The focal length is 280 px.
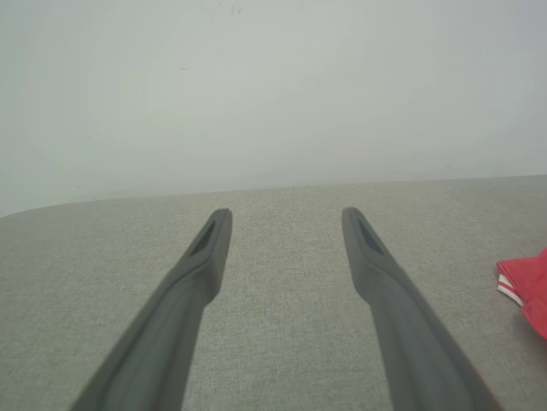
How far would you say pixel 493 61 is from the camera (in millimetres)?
508

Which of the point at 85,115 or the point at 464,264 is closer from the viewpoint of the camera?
the point at 464,264

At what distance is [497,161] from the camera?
623mm

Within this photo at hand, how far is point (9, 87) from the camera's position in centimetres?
53.3

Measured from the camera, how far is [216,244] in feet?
0.291

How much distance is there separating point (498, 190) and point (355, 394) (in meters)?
0.380

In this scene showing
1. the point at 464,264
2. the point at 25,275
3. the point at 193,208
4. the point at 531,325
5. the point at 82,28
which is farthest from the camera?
the point at 82,28

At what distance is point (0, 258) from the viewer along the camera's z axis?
0.326m

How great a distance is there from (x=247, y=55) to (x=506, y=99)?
1.833 ft

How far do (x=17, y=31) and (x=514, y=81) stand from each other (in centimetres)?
95.6

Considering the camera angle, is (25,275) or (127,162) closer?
(25,275)

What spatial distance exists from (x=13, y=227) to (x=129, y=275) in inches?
9.69

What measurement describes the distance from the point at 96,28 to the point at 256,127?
0.321 metres

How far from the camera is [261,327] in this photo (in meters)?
0.220

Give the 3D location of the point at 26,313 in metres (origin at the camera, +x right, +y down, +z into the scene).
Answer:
(-0.212, 0.093, 0.251)

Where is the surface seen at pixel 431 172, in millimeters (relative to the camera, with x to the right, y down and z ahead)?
(377, -80, 633)

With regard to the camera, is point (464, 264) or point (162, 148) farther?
point (162, 148)

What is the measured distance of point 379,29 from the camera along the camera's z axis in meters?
0.482

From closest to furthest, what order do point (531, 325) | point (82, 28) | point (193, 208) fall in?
1. point (531, 325)
2. point (193, 208)
3. point (82, 28)

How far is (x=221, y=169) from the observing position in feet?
2.049

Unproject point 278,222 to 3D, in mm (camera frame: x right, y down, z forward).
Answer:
(7, 21, 344)

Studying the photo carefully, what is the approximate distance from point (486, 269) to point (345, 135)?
0.402 meters

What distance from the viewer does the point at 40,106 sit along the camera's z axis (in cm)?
55.4
